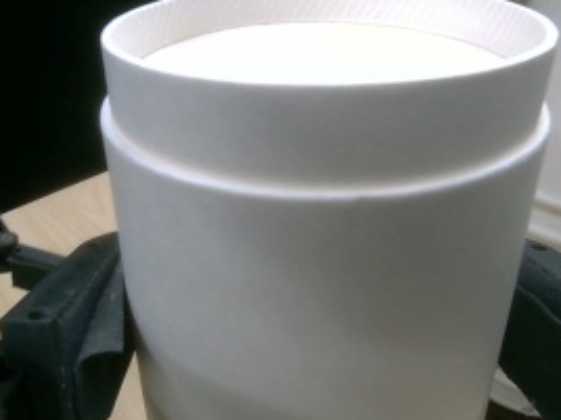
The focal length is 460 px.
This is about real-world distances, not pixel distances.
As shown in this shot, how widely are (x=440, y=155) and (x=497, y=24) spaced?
3.8 centimetres

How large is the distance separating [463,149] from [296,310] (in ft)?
0.084

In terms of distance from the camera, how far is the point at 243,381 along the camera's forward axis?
0.197 ft

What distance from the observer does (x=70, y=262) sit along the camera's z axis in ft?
0.263

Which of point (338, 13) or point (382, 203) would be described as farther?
point (338, 13)

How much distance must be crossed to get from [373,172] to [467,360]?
3.6 cm

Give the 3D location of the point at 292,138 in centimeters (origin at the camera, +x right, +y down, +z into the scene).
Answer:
(0.1, -0.7, 4.5)

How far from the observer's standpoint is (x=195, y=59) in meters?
0.072

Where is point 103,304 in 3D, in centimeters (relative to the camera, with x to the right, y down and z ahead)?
(-3.0, 1.6, 7.4)

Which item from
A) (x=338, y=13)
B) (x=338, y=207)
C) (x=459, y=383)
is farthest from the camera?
(x=338, y=13)

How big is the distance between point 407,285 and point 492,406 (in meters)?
0.220

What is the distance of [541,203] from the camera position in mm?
171

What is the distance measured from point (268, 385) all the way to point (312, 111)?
3.7 cm

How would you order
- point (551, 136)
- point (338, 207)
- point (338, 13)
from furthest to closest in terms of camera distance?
point (551, 136) → point (338, 13) → point (338, 207)

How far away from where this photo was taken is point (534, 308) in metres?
0.078

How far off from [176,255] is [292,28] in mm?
52

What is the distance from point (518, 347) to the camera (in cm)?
8.3

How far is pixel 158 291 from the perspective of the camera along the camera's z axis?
0.200ft

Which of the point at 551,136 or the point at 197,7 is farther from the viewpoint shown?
the point at 551,136

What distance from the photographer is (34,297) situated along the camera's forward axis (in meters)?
0.068

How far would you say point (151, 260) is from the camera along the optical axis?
0.060 meters

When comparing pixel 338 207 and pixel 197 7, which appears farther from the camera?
pixel 197 7

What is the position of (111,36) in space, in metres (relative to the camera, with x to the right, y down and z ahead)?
(-0.023, -0.024, 0.062)
